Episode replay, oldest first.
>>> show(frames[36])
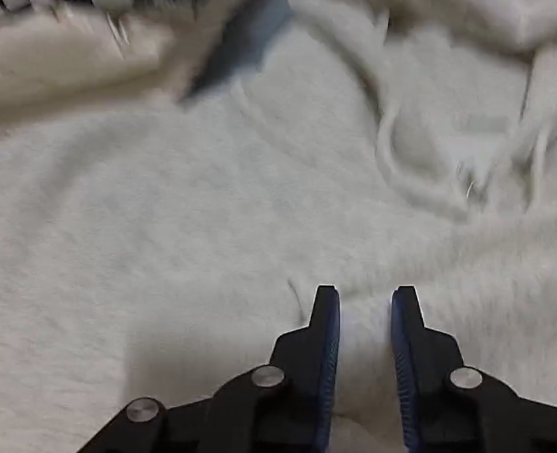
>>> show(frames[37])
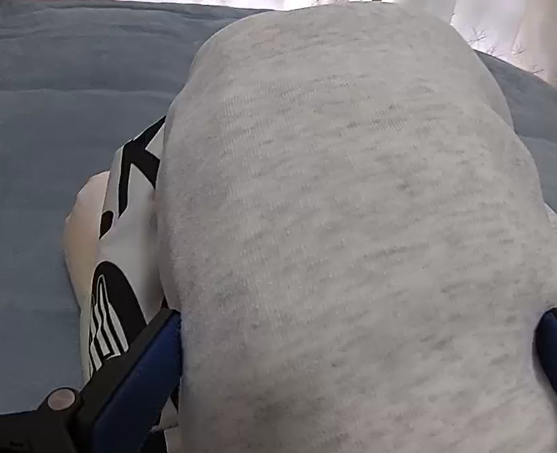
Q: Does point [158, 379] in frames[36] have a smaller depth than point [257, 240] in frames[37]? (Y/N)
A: N
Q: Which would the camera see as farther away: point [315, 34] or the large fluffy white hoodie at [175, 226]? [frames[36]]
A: Point [315, 34]
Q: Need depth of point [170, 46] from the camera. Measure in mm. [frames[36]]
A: 214mm
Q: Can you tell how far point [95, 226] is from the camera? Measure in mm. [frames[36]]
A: 183mm
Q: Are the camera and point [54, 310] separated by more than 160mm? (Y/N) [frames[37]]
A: Y
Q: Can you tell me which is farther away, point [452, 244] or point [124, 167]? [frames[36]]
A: Point [124, 167]
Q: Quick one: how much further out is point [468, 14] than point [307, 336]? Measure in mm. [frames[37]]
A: 801mm
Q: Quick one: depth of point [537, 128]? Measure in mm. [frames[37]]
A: 698mm
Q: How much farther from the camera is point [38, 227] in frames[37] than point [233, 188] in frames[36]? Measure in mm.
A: 151mm
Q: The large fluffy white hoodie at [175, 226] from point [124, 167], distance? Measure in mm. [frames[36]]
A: 48mm
